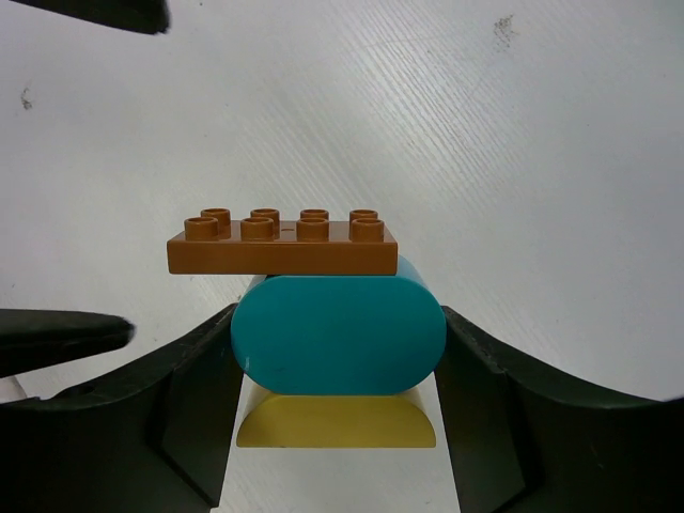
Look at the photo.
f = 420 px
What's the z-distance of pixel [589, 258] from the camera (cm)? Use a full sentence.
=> The distance between the lens and pixel [589, 258] is 25.1 centimeters.
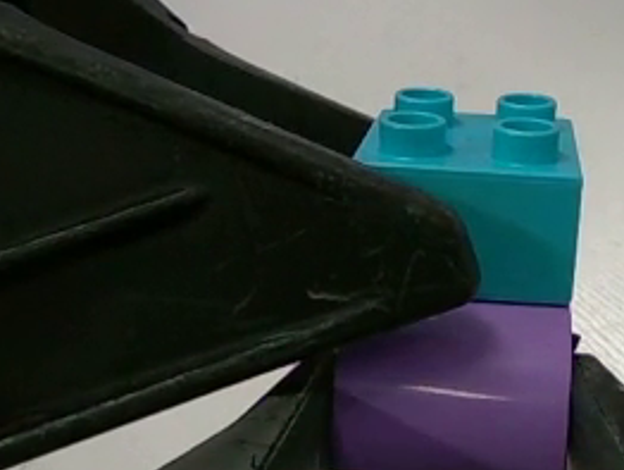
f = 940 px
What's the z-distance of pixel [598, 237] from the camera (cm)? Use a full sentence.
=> The distance between the lens and pixel [598, 237] is 43.8 centimeters.
